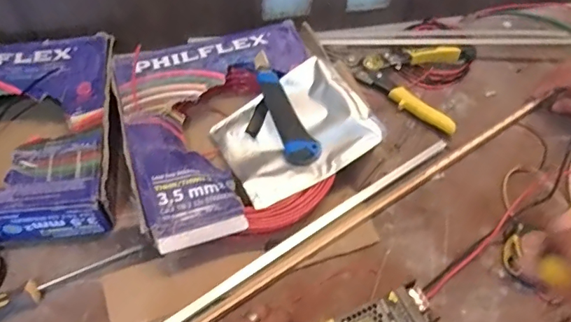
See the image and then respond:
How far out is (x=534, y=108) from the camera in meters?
0.701

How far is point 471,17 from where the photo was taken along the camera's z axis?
0.807m

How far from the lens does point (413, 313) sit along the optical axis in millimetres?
516

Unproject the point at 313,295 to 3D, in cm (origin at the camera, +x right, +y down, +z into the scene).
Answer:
(3.2, 15.5, 54.5)

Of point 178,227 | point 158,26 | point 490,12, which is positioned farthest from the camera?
point 490,12

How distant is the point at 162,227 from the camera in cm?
51.4

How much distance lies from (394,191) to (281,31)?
27.3 centimetres

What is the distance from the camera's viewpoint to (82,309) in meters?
0.523

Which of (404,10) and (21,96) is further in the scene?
(404,10)

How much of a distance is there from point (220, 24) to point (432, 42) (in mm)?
335

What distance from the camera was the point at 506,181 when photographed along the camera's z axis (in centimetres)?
63.6

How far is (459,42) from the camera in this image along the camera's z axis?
2.431 feet

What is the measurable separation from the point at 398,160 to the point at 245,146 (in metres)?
0.209

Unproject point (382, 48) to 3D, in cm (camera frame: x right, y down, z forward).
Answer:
(15.4, -17.8, 74.6)

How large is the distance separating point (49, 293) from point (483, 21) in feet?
2.538

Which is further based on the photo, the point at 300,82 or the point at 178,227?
the point at 300,82

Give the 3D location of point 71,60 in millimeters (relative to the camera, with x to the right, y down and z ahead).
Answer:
(-287, -135, 631)

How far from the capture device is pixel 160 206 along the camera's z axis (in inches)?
20.68

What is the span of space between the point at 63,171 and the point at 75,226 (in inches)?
2.59

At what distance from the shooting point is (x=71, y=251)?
0.564m

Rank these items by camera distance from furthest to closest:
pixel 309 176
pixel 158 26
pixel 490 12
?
1. pixel 490 12
2. pixel 158 26
3. pixel 309 176

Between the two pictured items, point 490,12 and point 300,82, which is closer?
point 300,82

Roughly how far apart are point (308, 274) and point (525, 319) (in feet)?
0.828
